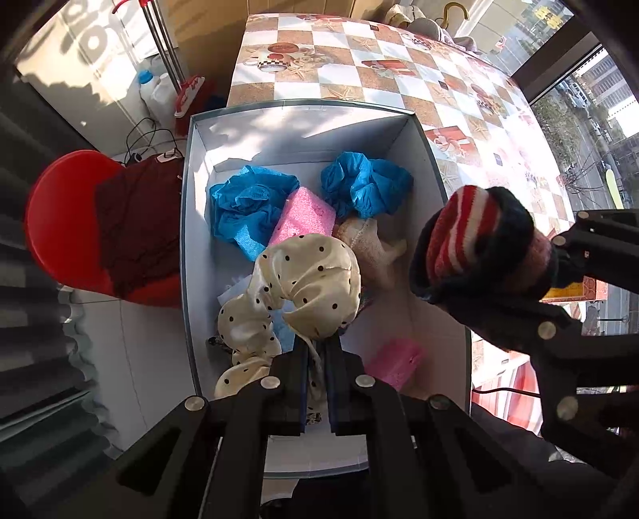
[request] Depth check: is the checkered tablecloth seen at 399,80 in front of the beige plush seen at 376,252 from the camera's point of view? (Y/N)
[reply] N
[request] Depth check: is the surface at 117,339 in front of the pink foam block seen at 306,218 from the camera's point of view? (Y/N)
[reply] N
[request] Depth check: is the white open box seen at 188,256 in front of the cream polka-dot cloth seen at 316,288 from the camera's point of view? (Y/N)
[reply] N
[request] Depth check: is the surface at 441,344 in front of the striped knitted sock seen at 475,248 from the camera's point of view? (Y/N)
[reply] N
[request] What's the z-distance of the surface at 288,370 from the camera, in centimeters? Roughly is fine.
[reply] 9 centimeters
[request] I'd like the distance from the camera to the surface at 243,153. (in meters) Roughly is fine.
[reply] 0.23 meters
